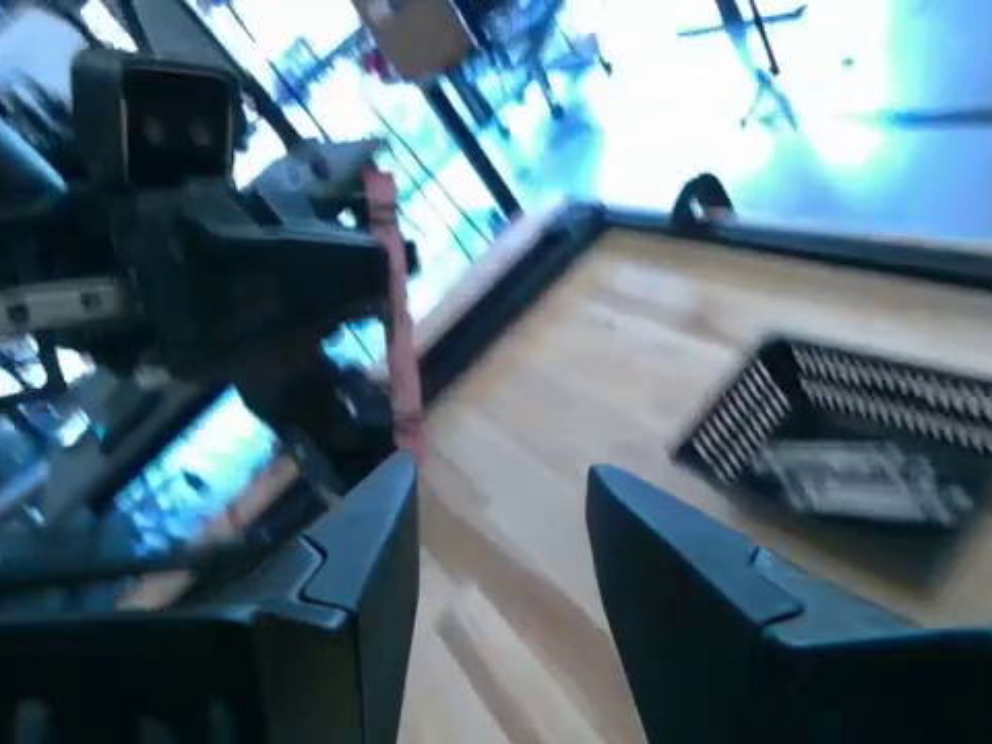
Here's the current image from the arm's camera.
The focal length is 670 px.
How far is the black bin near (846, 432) displaced sideways from the gripper fingers (centimetres)? Answer in a sentence.
That's 22.8cm to the right.
How far must the jaws travel forward to reach the level of the black bin (centimetres)? Tell me briefly.
Around 27.7cm forward.
